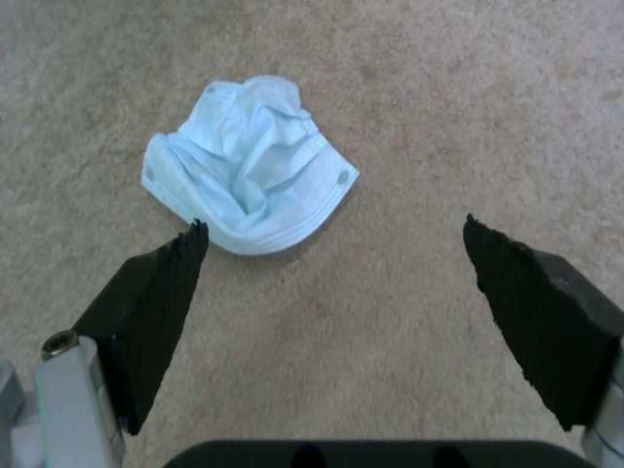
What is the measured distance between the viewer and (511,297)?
3.91 inches

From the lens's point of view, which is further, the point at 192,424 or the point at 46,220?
the point at 46,220

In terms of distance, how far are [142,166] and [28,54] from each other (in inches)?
5.17

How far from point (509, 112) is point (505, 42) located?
0.147ft

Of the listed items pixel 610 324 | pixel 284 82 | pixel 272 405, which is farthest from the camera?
pixel 284 82

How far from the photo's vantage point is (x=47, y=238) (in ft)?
0.677

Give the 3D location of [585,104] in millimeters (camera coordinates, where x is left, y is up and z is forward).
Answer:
(-177, 63, 206)

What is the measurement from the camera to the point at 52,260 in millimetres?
202

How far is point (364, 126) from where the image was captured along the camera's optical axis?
0.212 metres

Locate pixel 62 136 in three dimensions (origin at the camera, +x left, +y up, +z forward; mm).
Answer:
(183, 53, 228)

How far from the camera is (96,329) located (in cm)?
7.1

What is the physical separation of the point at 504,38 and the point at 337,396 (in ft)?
0.710

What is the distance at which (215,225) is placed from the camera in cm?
18.4

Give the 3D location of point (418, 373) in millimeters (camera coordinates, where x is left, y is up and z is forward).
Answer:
(-56, -57, 170)

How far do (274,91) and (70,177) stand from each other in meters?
0.151

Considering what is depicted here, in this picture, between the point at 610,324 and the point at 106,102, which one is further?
the point at 106,102

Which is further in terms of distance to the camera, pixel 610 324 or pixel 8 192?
pixel 8 192

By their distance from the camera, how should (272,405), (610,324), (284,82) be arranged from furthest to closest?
(284,82)
(272,405)
(610,324)

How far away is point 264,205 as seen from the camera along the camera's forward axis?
189 mm

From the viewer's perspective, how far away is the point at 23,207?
0.701 ft

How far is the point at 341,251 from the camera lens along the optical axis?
19.0 centimetres

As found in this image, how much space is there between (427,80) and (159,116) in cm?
19.0

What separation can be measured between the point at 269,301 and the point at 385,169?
0.096 metres
